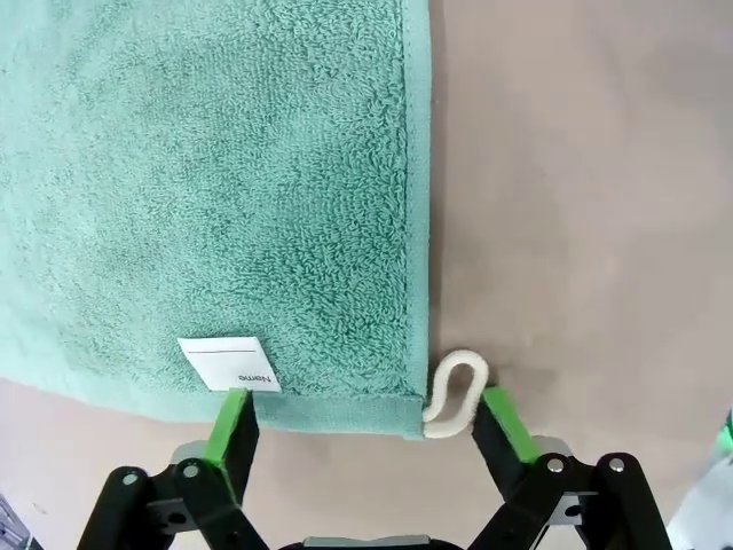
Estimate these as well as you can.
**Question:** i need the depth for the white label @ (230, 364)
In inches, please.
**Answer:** about 6.0 in

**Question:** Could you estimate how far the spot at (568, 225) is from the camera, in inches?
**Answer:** about 4.5 in

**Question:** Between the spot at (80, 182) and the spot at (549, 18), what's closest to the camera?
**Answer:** the spot at (549, 18)

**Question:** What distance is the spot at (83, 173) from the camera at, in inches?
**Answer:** about 5.2 in

